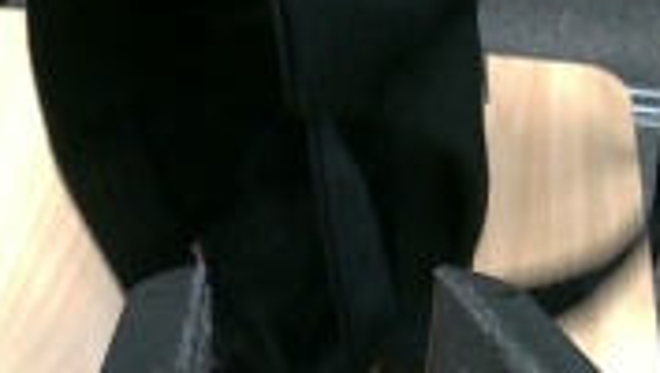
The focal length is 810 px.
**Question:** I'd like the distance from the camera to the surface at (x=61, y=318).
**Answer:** About 33.3 cm.

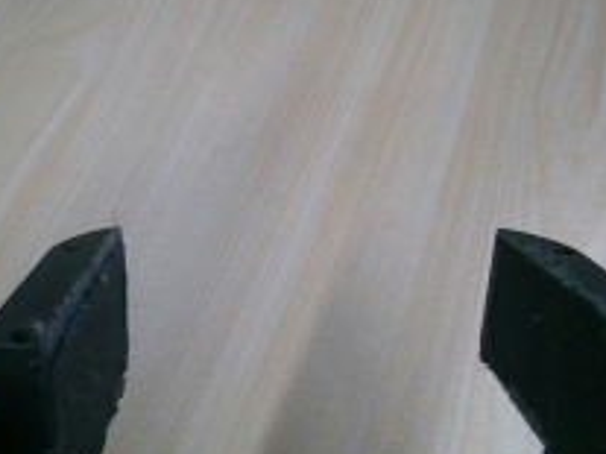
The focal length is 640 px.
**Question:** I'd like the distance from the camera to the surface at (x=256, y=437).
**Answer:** About 15.6 cm.

